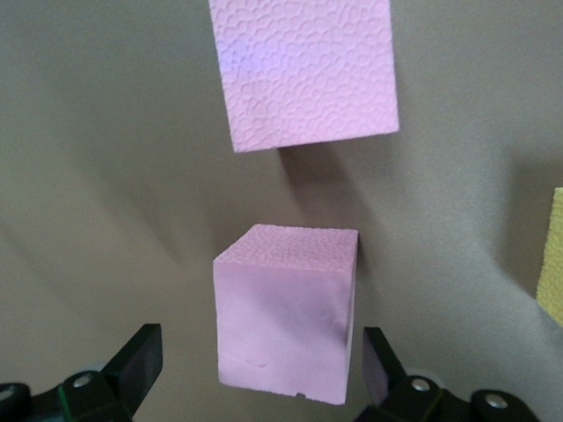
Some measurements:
The small matte pink cube — depth (centimeters)? Answer in JSON. -> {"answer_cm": 14.1}
Edge to edge, how wide is the small matte pink cube (centimeters)? Answer in JSON. -> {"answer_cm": 5.9}
